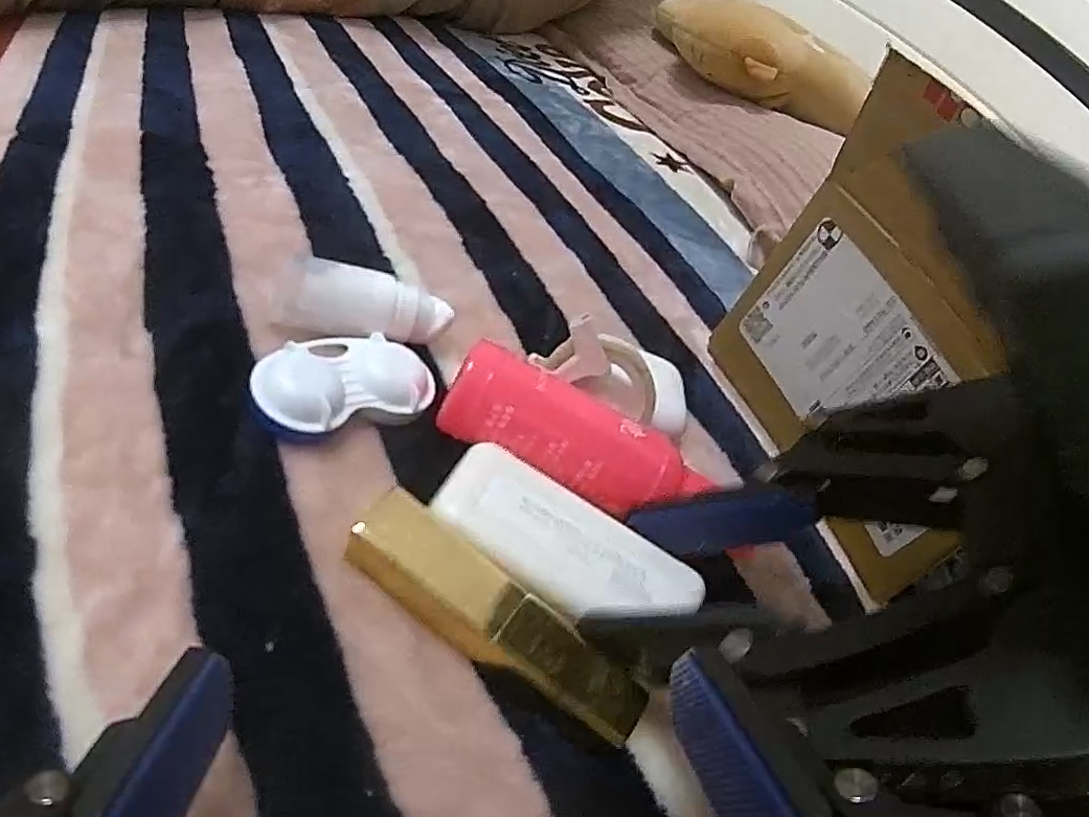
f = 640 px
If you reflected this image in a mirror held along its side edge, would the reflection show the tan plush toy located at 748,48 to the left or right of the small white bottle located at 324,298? left
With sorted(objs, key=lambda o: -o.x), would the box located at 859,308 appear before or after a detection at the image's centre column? before
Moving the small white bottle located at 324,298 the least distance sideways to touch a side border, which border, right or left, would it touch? left
